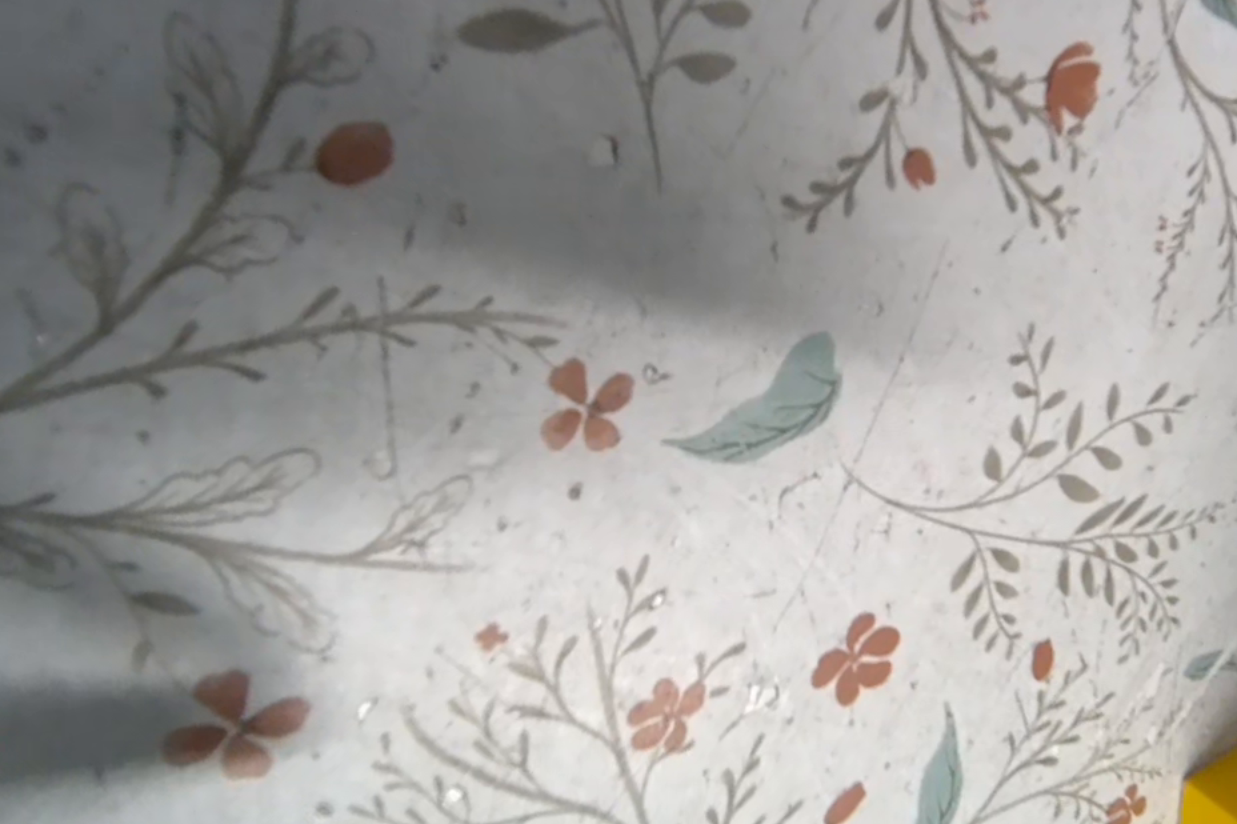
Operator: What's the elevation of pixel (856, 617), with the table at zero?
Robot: It's 0.0 cm up.
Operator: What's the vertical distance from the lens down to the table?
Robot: It's 10.7 cm up.
